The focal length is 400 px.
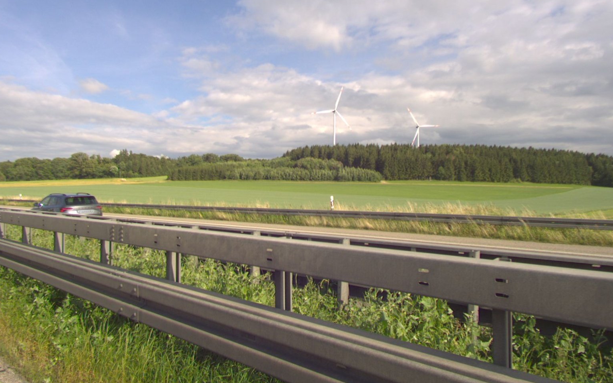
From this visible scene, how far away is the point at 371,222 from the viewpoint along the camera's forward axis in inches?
678

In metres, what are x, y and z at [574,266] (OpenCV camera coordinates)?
(5.66, 1.54, 8.82)

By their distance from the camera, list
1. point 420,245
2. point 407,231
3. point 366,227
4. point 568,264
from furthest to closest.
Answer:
point 366,227, point 407,231, point 420,245, point 568,264

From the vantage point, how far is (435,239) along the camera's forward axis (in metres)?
13.7

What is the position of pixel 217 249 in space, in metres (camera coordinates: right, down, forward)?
(-2.56, 1.63, 11.31)

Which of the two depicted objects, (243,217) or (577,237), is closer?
(577,237)

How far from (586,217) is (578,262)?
4686 mm

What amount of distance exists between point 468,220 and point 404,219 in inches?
94.6

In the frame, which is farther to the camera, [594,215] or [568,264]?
[594,215]

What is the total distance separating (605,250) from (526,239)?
92.7 inches

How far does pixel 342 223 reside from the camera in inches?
708

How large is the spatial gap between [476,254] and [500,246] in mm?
1776

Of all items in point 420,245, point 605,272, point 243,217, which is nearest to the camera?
point 605,272

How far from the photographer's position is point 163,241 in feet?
43.6

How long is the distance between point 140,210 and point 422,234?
34.8 ft

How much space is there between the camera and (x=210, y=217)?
23583 millimetres

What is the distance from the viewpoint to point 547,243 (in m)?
13.0

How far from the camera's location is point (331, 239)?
540 inches

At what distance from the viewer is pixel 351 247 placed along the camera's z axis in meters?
11.8

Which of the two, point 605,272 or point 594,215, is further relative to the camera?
point 594,215

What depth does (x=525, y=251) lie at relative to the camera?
35.9ft

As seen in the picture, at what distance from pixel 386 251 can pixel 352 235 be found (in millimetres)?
3753

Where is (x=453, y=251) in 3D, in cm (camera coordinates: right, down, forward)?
(387, 154, 1082)
